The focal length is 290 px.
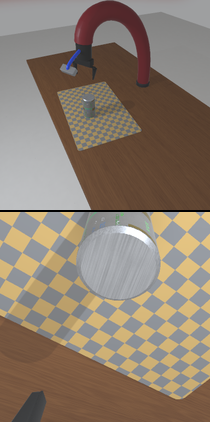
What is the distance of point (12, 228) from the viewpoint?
0.335 metres

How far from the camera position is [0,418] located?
1.853 ft

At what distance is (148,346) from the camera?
17.24 inches

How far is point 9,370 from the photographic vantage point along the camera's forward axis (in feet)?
1.587

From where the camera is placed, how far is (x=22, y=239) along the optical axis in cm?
34.2

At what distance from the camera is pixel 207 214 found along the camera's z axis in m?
0.308

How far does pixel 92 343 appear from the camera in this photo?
43.9 cm

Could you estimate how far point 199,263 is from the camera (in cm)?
34.6
